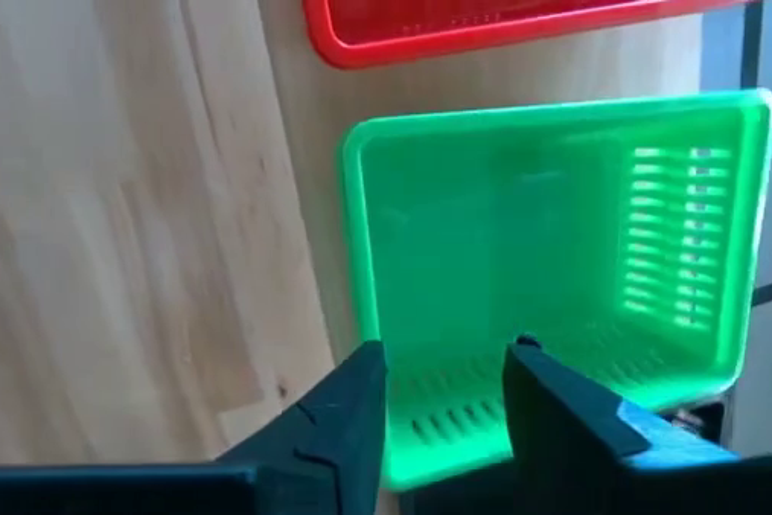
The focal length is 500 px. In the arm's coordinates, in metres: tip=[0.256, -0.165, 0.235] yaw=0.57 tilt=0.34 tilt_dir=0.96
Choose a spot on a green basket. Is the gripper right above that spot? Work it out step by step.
Green basket: at (559, 243)
Where the gripper would land: (301, 223)
Error right in the picture ≈ 0.102 m
Error up in the picture ≈ 0.006 m (measured in the arm's xy plane; from this camera angle, the point appears below the landing spot)
Picture right, in the arm's axes = (cos(yaw), sin(yaw)) = (cos(0.57), sin(0.57)) = (0.842, 0.540)
Picture up, in the arm's axes = (-sin(yaw), cos(yaw)) = (-0.540, 0.842)
Move = error right · picture right + error up · picture up = 0.102 · (0.842, 0.540) + 0.006 · (-0.540, 0.842) = (0.083, 0.060) m
Target = tip + move = (0.256, -0.165) + (0.083, 0.060) = (0.339, -0.105) m
Distance to move = √(0.083² + 0.060²) = 0.102 m
Lined up (within 0.02 m)? 0.102 ≥ 0.02, so no
